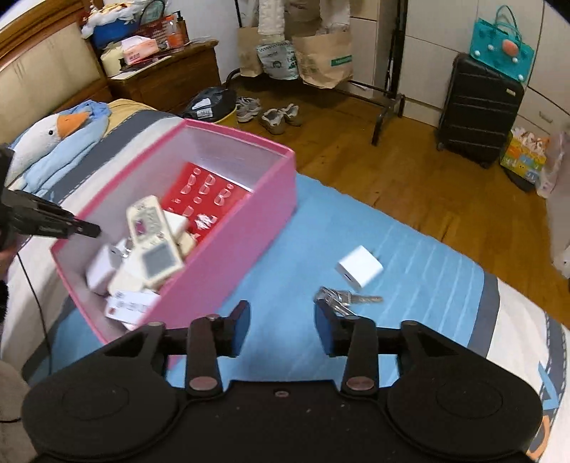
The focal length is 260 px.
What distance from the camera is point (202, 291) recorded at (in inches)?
10.53

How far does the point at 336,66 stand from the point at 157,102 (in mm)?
897

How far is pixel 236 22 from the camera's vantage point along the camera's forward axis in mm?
1183

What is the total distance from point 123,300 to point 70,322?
0.167 m

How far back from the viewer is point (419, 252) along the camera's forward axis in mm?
335

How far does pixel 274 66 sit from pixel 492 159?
1.290 metres

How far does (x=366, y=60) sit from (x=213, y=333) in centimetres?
170.4

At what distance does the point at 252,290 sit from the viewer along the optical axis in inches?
12.87

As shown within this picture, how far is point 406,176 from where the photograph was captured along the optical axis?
1039 mm

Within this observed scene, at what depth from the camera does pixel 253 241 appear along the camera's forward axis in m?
0.315

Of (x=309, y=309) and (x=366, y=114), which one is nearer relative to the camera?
(x=309, y=309)

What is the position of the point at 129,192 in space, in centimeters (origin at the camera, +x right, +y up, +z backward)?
(-22.8, 8.6, -35.2)

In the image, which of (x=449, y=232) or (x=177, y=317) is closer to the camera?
(x=177, y=317)

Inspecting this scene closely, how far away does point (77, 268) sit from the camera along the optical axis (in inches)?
12.00

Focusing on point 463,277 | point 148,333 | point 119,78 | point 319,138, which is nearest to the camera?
point 148,333

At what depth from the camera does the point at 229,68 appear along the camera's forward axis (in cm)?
140.6

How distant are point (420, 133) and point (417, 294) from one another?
1306 mm

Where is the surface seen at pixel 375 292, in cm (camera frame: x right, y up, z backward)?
(11.6, -5.4, -30.6)

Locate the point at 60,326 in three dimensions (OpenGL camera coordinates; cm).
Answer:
(-36.3, -12.9, -31.3)

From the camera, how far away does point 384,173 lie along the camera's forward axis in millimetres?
1055

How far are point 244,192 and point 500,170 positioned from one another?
1.479 metres

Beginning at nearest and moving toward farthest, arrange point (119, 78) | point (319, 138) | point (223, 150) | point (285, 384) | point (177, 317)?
1. point (285, 384)
2. point (177, 317)
3. point (223, 150)
4. point (119, 78)
5. point (319, 138)

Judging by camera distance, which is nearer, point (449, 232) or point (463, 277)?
point (463, 277)
